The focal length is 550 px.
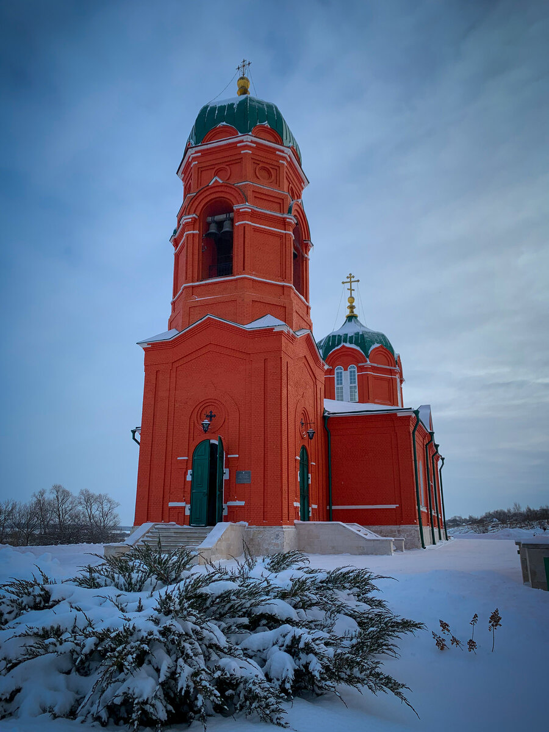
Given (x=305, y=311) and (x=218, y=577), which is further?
(x=305, y=311)

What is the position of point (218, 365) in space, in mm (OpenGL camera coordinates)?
(-1563, 26, -15312)

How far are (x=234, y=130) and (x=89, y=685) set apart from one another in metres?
16.7

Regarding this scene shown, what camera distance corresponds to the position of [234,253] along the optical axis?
16.3 meters

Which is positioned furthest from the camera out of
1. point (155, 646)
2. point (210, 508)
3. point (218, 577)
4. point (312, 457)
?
point (312, 457)

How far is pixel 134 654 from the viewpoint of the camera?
128 inches

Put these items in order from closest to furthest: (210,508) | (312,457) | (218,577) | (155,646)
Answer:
(155,646)
(218,577)
(210,508)
(312,457)

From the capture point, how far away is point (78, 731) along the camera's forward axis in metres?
3.14

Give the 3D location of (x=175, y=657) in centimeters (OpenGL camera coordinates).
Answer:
(-62, -183, -343)

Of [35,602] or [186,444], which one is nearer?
[35,602]

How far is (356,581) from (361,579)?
4.8 inches

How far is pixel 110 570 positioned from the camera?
4.70 m

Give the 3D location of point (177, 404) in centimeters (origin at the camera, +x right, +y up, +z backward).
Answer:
(-276, -108, -1551)

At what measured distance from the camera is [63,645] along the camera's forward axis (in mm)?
3492

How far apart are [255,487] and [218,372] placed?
3.39 m

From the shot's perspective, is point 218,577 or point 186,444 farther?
point 186,444

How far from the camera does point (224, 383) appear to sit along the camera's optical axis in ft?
49.4

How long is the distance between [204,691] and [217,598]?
1.00m

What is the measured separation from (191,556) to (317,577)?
1330 millimetres

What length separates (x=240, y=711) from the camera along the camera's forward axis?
3.58 metres

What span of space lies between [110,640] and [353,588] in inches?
131

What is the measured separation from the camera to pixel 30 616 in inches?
153

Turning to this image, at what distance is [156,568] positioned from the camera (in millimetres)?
4449
